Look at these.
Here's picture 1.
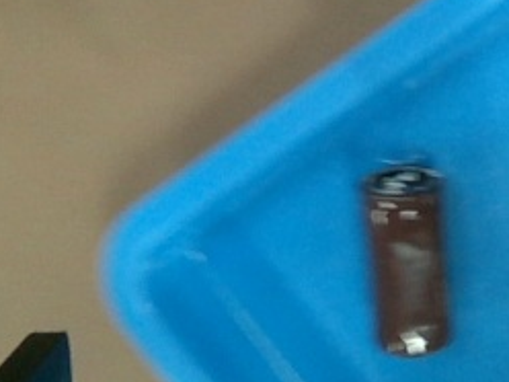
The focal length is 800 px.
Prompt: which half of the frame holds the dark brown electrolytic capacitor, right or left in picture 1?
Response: Right.

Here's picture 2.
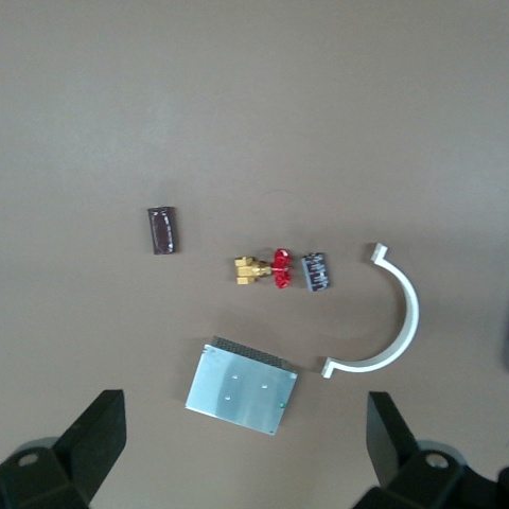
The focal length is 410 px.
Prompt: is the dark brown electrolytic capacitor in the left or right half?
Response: Left.

